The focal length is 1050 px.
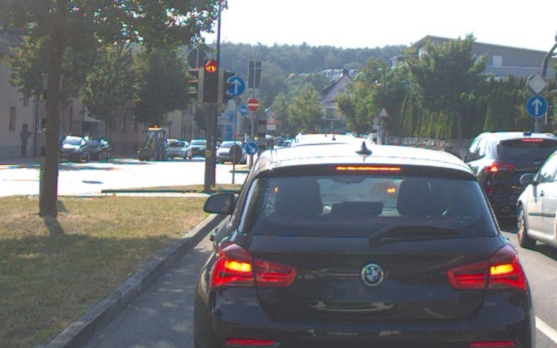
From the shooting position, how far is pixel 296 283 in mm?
4909

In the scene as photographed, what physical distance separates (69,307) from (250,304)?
393 centimetres

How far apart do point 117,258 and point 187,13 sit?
564 centimetres

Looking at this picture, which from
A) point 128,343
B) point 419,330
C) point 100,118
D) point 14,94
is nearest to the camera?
point 419,330

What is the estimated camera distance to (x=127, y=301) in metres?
9.33

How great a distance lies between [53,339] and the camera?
7287 millimetres

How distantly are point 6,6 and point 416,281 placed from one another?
1208 cm

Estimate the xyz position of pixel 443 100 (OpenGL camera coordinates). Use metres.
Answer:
(9.68, 4.07, -61.33)

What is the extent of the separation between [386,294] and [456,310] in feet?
1.11

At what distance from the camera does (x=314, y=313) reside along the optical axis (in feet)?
15.8

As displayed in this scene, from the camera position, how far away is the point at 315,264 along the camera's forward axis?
4957mm

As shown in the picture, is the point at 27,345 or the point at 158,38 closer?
the point at 27,345

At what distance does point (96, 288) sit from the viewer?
31.4ft

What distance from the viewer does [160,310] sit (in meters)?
9.37

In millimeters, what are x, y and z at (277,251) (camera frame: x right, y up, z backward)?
(-6, -339, -4915)

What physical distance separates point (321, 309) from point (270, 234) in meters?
0.43

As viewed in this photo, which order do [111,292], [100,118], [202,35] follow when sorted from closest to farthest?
1. [111,292]
2. [202,35]
3. [100,118]

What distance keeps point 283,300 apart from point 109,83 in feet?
238

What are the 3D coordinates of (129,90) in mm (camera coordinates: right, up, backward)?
(-10936, 5851, -77793)

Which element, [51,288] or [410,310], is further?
[51,288]

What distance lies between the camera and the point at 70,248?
13.0 m

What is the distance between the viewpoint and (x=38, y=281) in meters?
10.1

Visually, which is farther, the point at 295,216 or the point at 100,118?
the point at 100,118
